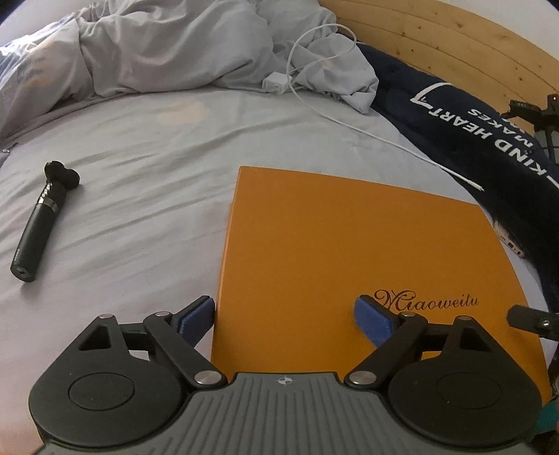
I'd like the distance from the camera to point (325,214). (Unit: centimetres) 19 centimetres
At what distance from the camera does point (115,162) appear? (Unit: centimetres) 27 centimetres
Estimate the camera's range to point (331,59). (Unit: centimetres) 54 centimetres
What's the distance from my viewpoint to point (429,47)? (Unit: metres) 0.54 metres
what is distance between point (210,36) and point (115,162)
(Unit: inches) 15 inches
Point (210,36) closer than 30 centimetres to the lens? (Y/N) N
